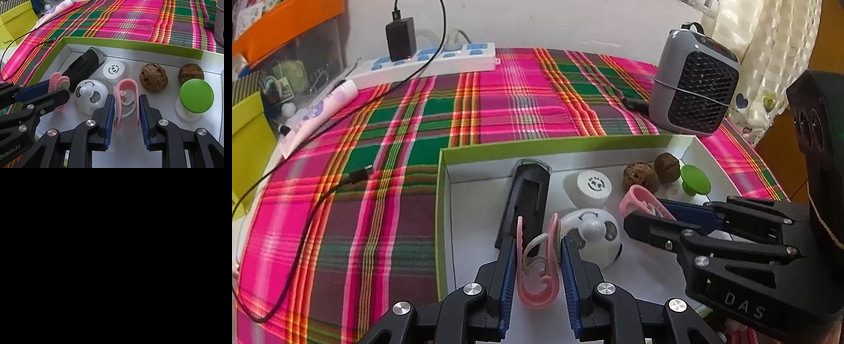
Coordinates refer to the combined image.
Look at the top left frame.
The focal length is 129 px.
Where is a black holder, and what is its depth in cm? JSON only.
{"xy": [84, 66], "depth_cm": 15.8}
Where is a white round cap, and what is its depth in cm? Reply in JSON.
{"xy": [113, 69], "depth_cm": 14.6}
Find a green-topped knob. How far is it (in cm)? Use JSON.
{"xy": [196, 98], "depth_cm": 9.5}
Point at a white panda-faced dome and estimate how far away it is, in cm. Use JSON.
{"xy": [89, 97], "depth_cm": 12.9}
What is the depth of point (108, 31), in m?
0.229
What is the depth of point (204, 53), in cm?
11.9
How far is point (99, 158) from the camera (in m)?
0.104
